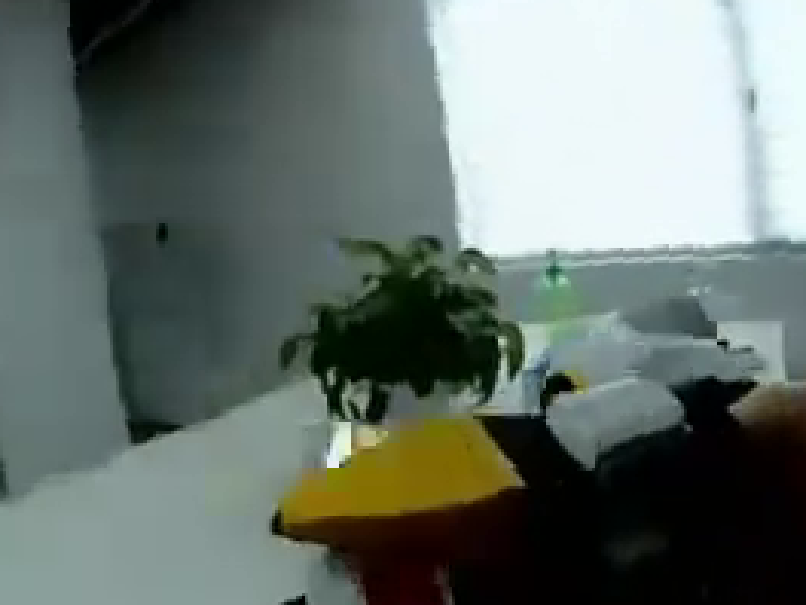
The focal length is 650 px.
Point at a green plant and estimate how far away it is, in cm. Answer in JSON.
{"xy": [422, 325], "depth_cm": 101.2}
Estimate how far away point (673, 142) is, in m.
2.150
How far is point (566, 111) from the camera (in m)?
2.310
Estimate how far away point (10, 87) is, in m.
2.445
